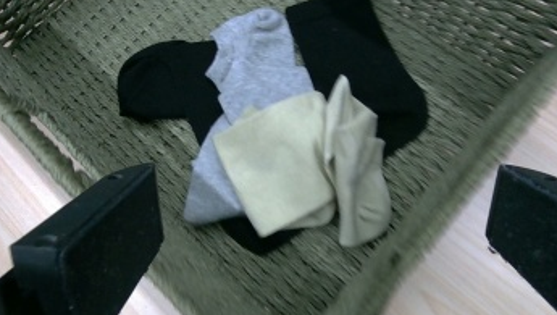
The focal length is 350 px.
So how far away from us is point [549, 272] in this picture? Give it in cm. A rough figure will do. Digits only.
7
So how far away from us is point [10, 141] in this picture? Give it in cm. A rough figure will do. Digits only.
32
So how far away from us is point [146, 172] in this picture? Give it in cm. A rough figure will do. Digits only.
9
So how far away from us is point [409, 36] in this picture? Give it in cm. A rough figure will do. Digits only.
29
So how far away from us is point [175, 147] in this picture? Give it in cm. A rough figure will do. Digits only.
29
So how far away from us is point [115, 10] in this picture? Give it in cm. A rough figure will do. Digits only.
34
